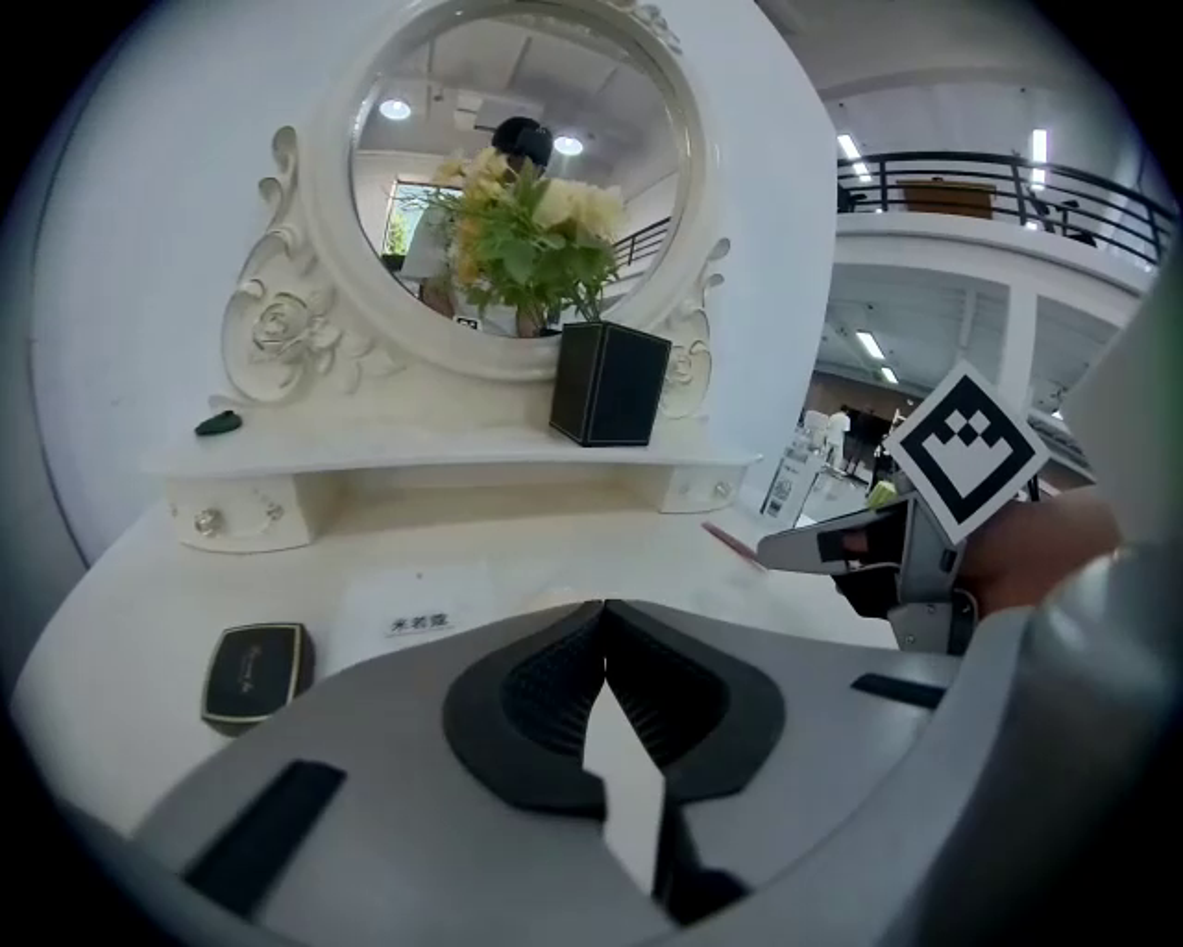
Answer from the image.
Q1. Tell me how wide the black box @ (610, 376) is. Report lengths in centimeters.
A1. around 11.0 centimeters

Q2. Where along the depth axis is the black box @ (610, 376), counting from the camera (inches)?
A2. around 9.9 inches

